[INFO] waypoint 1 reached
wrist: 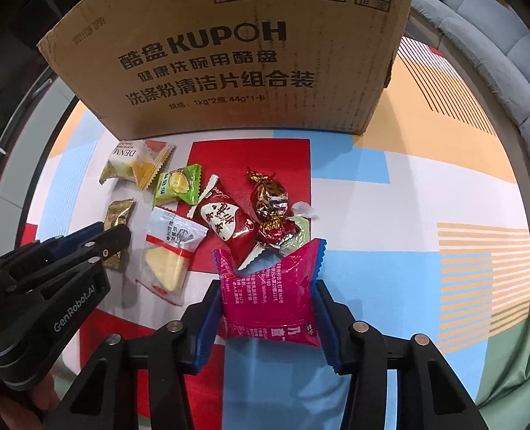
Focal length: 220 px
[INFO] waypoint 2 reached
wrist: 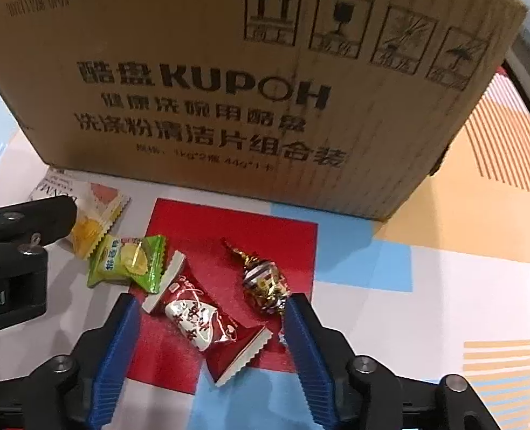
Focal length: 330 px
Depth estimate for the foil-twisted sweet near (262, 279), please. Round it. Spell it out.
Sixteen centimetres.
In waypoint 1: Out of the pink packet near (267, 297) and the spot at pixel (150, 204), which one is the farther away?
The spot at pixel (150, 204).
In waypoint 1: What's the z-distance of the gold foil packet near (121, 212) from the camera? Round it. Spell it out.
Fifteen centimetres.
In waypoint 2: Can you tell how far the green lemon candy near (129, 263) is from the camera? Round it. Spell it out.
Sixteen centimetres.
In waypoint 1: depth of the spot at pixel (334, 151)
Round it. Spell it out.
Fifteen centimetres.
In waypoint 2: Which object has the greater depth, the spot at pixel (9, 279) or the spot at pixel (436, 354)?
The spot at pixel (436, 354).
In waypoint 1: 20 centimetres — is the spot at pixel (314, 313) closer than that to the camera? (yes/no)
Yes.
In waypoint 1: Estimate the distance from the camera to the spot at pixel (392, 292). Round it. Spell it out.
Twelve centimetres.
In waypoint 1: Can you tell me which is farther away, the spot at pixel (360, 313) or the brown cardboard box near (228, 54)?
The spot at pixel (360, 313).
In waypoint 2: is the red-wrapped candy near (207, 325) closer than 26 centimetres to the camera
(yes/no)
Yes.
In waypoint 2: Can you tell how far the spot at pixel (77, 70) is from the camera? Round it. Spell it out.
Eleven centimetres.
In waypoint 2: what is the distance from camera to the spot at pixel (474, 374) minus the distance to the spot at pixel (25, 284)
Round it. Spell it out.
Nine centimetres.
